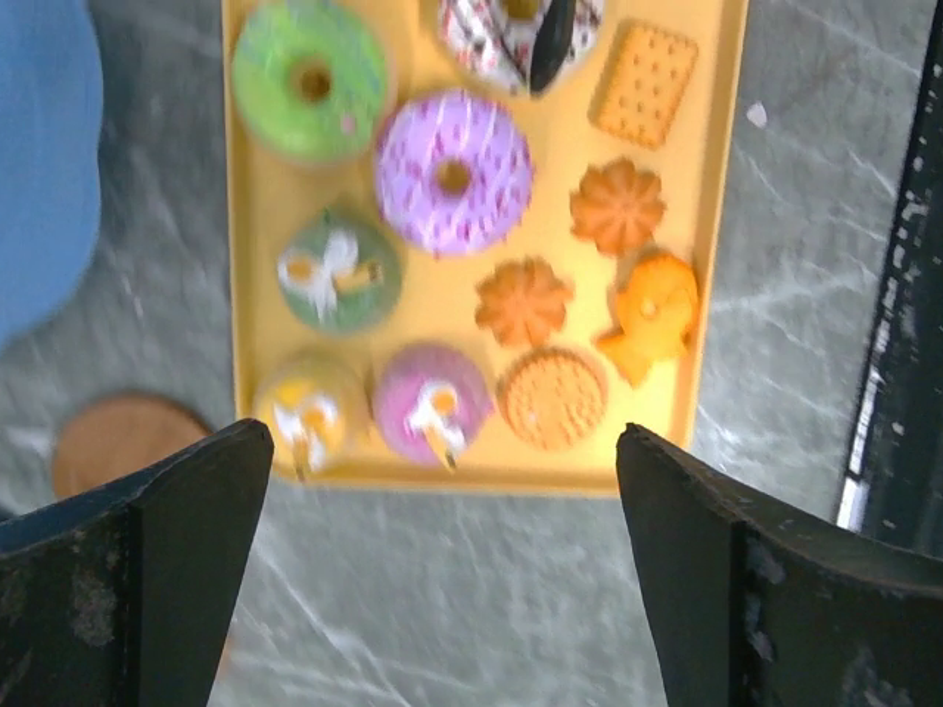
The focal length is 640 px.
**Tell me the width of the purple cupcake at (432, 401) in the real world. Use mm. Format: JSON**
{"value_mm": 52}

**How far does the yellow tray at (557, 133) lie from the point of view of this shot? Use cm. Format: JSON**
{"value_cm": 28.9}

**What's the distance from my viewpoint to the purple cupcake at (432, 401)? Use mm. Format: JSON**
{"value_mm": 282}

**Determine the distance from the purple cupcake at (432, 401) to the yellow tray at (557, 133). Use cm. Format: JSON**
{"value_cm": 13.4}

